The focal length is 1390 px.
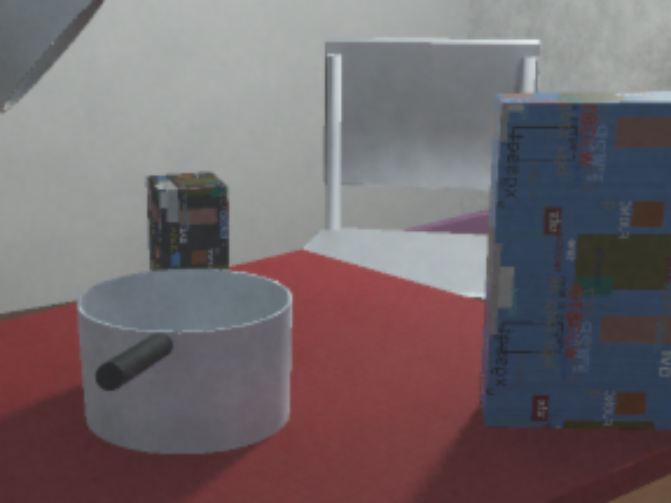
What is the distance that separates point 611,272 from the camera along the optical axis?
1249 mm

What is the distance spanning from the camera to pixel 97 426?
1.251 meters

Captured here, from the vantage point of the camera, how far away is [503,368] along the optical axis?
1.273 metres

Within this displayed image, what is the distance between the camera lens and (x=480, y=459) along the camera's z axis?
1.216 meters

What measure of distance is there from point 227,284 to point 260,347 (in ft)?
0.530

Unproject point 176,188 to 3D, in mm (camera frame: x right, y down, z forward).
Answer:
(-156, -62, 1363)

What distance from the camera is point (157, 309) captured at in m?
1.375

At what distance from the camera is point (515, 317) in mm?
1260

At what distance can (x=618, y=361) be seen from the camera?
127.0 centimetres

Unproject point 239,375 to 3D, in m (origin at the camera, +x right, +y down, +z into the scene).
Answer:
(-0.084, 0.109, 1.213)

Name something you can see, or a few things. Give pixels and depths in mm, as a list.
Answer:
- pot [192,370]: 1195 mm

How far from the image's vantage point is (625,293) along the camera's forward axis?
1254mm
